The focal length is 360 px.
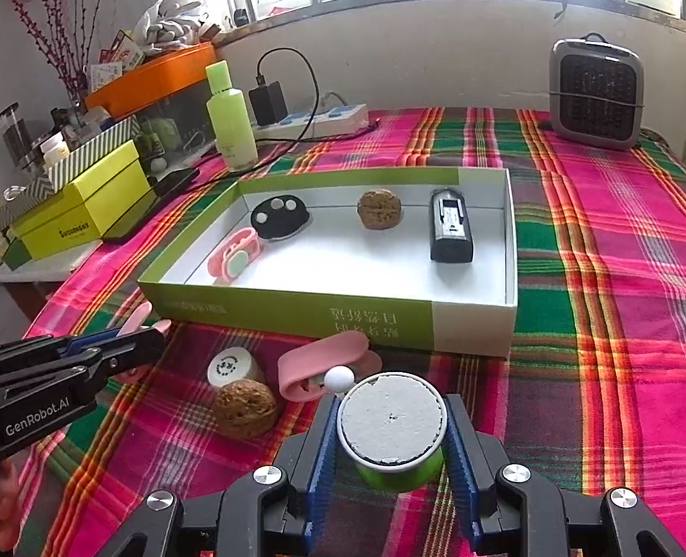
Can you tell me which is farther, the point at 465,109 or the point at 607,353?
the point at 465,109

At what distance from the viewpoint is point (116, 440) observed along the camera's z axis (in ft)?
0.575

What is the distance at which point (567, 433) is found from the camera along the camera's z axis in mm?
123

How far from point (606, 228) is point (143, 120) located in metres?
0.727

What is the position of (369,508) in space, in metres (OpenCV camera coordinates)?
(0.008, 0.091, 0.124)

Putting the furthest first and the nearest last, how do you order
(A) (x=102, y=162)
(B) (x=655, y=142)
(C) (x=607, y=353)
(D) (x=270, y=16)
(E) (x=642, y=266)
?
1. (D) (x=270, y=16)
2. (A) (x=102, y=162)
3. (B) (x=655, y=142)
4. (E) (x=642, y=266)
5. (C) (x=607, y=353)

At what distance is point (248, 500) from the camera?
6.7 cm

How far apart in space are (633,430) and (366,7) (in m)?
0.699

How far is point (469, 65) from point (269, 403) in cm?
62.3

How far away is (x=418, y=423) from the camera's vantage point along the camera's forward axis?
0.328ft

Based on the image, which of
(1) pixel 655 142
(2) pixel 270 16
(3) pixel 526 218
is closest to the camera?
(3) pixel 526 218

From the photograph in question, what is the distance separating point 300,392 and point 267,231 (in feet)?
0.501

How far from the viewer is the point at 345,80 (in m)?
0.622

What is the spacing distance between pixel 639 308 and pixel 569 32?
0.549 metres

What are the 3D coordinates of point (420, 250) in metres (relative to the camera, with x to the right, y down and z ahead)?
(0.052, -0.019, 0.240)

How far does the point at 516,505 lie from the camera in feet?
0.206

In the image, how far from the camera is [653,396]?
11.9 centimetres

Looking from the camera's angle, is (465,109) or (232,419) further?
(465,109)

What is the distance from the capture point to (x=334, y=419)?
0.104 metres

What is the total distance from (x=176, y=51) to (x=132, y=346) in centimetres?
60.0

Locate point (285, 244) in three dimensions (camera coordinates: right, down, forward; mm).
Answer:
(-46, -27, 284)

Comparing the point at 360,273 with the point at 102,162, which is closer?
the point at 360,273

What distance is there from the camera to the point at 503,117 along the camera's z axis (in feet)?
1.476
